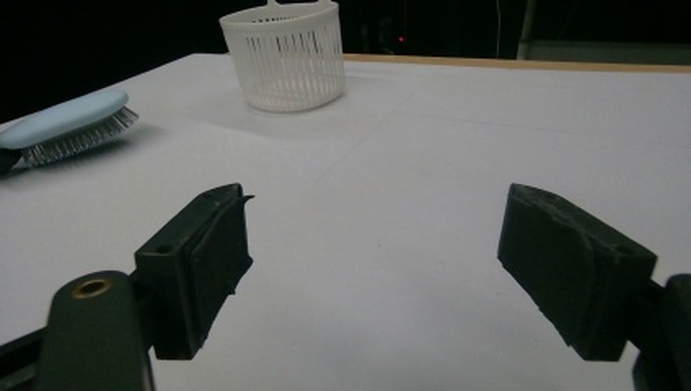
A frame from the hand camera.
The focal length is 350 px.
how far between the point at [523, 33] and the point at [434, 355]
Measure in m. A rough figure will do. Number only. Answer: 1.67
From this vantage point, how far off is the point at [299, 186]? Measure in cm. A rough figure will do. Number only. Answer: 27
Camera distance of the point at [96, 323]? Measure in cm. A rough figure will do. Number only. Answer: 5
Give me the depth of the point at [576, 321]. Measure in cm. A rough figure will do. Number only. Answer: 7
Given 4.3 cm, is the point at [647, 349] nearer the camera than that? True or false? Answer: false
